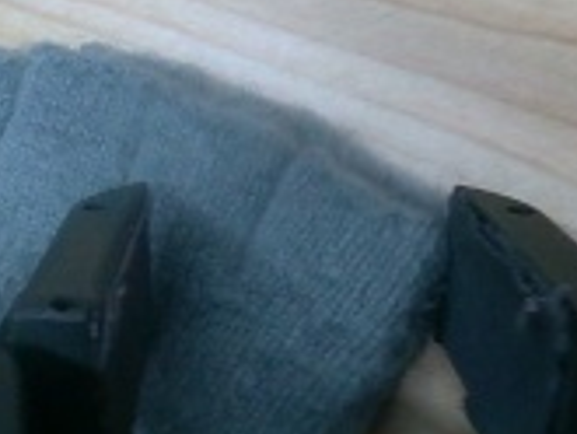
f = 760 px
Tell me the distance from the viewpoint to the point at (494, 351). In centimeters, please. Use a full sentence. The camera sees the point at (494, 351) at a depth of 8.1 cm.
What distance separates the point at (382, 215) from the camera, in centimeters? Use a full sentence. The point at (382, 215) has a depth from the camera of 9.5 cm.
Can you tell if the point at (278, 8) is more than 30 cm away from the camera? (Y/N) N
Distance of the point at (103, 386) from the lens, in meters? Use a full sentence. The camera is separated from the point at (103, 386) by 0.068 m.
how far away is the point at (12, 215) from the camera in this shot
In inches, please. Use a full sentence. Seen from the camera, the point at (12, 215) lies at a depth of 4.0 in.
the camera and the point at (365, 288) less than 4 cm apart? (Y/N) N
